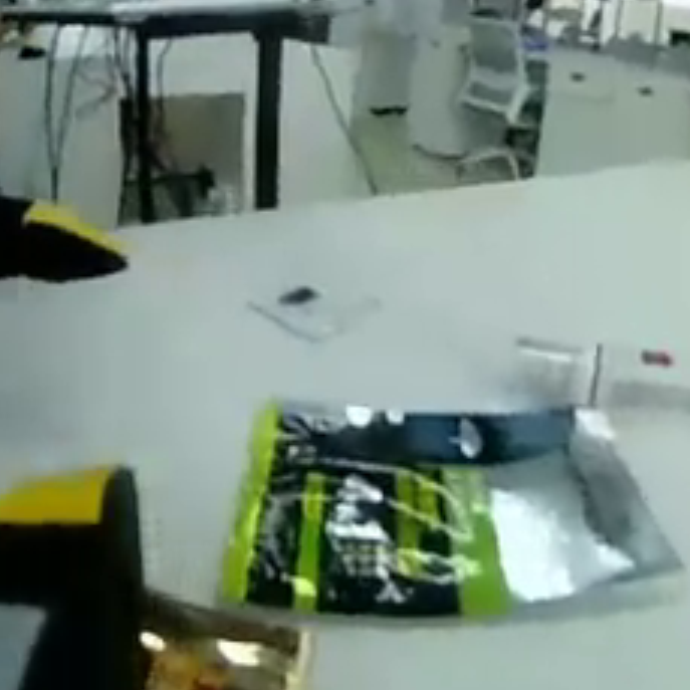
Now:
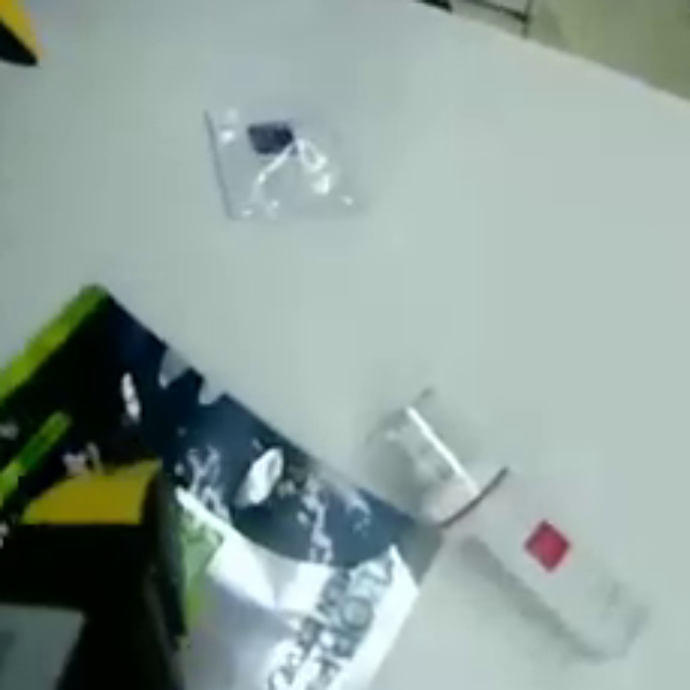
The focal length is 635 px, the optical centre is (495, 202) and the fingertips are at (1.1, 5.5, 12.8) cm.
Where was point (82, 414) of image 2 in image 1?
[329, 467]
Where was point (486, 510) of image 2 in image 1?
[607, 364]
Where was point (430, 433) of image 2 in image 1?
[542, 353]
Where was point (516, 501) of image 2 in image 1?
[619, 350]
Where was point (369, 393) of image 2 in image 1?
[485, 369]
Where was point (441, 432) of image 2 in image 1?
[548, 349]
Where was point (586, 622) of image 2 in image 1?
out of view
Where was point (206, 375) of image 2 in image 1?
[384, 410]
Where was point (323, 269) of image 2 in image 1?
[398, 335]
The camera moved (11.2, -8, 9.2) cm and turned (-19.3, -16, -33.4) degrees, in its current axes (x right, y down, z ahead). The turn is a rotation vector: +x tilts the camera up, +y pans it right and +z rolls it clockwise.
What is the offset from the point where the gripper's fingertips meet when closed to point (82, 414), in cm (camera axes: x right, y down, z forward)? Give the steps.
In image 1: (329, 467)
Lens distortion: too large to triangulate
Depth ≈ 16.8 cm
Right of the camera ≈ -13.6 cm
Down from the camera ≈ 7.0 cm
Offset = (right, down, depth) − fingertips = (-13.6, 7.0, 16.8) − (1.1, 5.5, 12.8) = (-14.7, 1.5, 4.0) cm
Between the fingers? no
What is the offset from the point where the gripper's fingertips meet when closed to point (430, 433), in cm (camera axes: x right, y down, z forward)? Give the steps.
In image 1: (542, 353)
Lens distortion: small
Without the rotation = (542, 353) rotated by (19.3, 16, 33.4) degrees = (683, 201)
Shift in x = 683 − 430 = 253 px
Pixels from centre = 683 − 495 = 188 px
Depth = (focal length × move right − pixels from centre × move ahead) ÷ shift = (635 × 11.2 − 188 × 9.2) ÷ 253 = (7112 − 1729.6) ÷ 253 = 5382.4 ÷ 253 = 21.3 cm
Right of the camera ≈ -2.3 cm
Down from the camera ≈ 8.2 cm
Offset = (right, down, depth) − fingertips = (-2.3, 8.2, 21.3) − (1.1, 5.5, 12.8) = (-3.4, 2.7, 8.5) cm
Between the fingers? no
